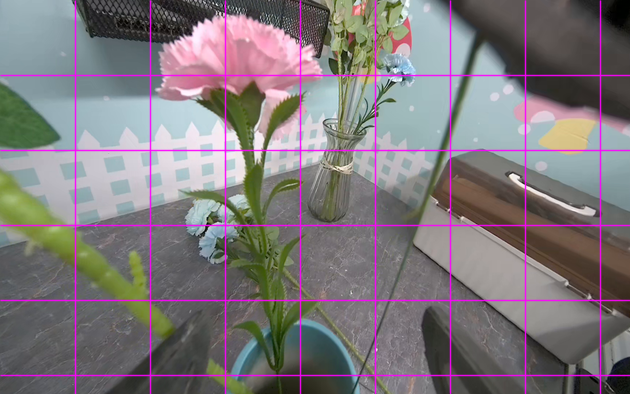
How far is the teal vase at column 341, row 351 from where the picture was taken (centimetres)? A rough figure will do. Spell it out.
fifteen centimetres
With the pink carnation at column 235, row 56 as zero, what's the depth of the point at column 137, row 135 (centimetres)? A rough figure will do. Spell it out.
forty centimetres
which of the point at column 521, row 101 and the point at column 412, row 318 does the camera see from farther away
the point at column 521, row 101
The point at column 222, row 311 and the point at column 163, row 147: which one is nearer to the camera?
the point at column 222, row 311
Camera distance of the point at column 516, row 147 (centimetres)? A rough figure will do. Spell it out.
fifty-six centimetres
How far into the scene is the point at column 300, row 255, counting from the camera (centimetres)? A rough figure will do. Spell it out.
fifty-one centimetres
